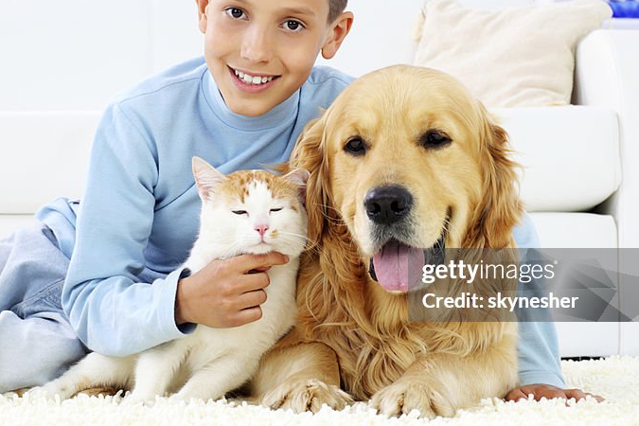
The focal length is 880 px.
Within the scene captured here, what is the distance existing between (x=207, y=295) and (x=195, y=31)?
1.89 metres

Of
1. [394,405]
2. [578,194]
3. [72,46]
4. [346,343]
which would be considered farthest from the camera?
[72,46]

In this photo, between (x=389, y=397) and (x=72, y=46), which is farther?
(x=72, y=46)

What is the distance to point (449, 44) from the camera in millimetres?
2823

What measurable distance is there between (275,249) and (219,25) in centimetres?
38

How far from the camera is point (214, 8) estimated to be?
4.53 feet

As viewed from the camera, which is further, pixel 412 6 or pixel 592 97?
pixel 412 6

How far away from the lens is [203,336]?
1268 mm

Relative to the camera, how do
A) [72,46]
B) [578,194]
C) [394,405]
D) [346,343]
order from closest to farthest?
[394,405], [346,343], [578,194], [72,46]

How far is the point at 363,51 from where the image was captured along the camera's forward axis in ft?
9.79

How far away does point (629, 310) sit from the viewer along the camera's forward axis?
7.03ft

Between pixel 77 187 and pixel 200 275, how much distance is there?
951mm

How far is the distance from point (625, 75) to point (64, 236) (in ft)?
4.84

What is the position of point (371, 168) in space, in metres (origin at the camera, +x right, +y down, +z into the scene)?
(0.07, -0.06, 1.20)

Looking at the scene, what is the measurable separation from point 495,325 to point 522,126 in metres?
0.98

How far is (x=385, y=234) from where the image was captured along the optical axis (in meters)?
1.18

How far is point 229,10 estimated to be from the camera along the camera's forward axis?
4.47 feet

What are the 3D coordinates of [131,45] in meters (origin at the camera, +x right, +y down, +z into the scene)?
(-0.64, -0.56, 2.95)

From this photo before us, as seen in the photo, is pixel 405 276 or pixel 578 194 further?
pixel 578 194

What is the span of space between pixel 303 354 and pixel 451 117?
400 mm

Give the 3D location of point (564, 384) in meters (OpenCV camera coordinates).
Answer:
(0.40, 0.28, 1.44)

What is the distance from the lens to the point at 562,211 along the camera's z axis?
222 cm

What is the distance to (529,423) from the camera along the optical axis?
1.04 metres
